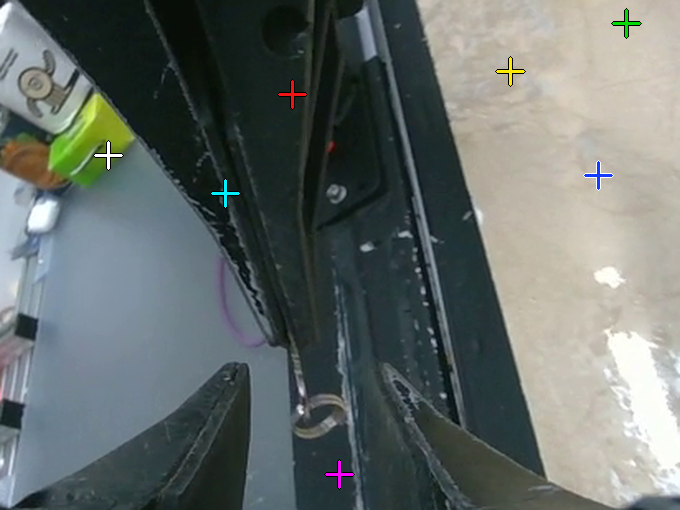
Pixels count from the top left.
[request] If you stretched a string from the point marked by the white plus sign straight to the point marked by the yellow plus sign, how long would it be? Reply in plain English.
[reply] Straight-line distance, the point marked by the white plus sign to the point marked by the yellow plus sign: 519 mm.
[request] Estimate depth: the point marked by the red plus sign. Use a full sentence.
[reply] The z-distance from the camera to the point marked by the red plus sign is 118 mm.
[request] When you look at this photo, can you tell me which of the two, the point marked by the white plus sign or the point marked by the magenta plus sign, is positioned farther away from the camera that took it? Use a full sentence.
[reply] Between the point marked by the white plus sign and the point marked by the magenta plus sign, the object deeper in the scene is the point marked by the white plus sign.
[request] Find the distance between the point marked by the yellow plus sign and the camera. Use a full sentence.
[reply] The depth at the point marked by the yellow plus sign is 412 mm.
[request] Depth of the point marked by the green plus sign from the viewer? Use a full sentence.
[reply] Along the camera's viewing axis, the point marked by the green plus sign is 368 mm out.
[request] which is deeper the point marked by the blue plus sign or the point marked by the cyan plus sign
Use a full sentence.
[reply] In this photo, of the point marked by the blue plus sign and the point marked by the cyan plus sign, the more distant one is the point marked by the blue plus sign.
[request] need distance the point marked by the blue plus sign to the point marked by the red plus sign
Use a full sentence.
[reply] A string stretched from the point marked by the blue plus sign to the point marked by the red plus sign would measure 265 mm.
